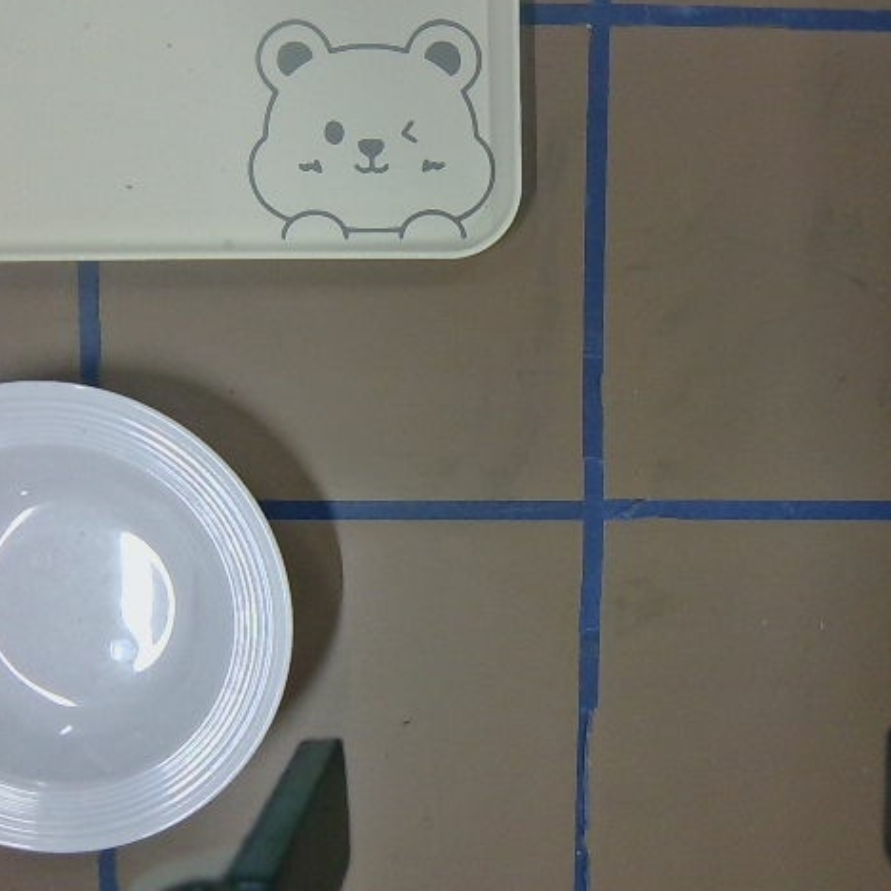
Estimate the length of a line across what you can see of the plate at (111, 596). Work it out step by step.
True size ≈ 21.7 cm
Edges: (111, 393), (111, 846)
Size in pixels = 846 - 393 = 453 px
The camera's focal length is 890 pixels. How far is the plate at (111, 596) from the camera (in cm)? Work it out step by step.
Depth = focal length · true size / size in pixels = 890 · 21.7 / 453 = 42.6 cm
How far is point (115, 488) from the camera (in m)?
0.419
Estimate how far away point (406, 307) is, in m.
0.429
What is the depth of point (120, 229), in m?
0.419
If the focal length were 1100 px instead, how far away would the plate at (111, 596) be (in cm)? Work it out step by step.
Depth = focal length · true size / size in pixels = 1100 · 21.7 / 453 = 52.7 cm
